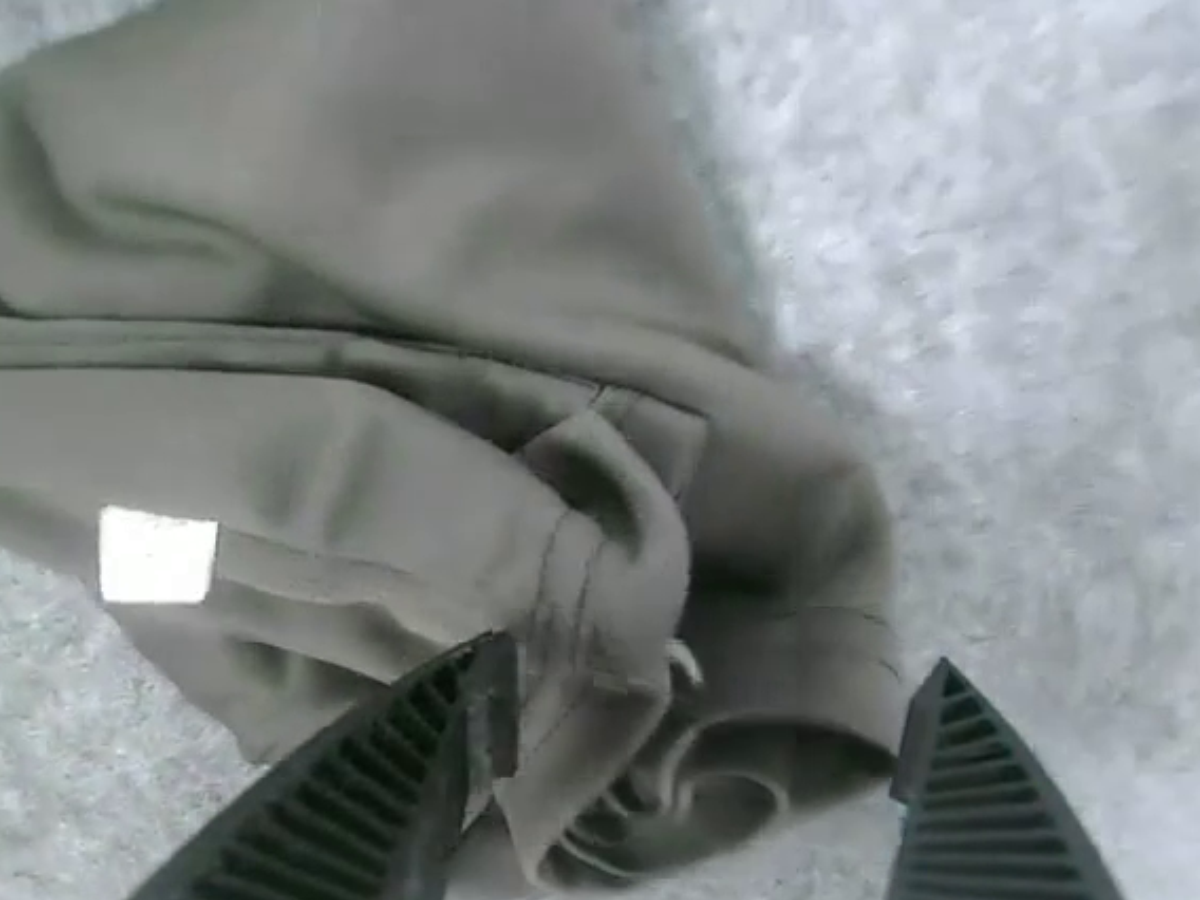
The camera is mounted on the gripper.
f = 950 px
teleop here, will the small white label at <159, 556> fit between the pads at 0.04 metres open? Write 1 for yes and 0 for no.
1
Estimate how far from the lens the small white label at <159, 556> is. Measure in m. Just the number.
0.156
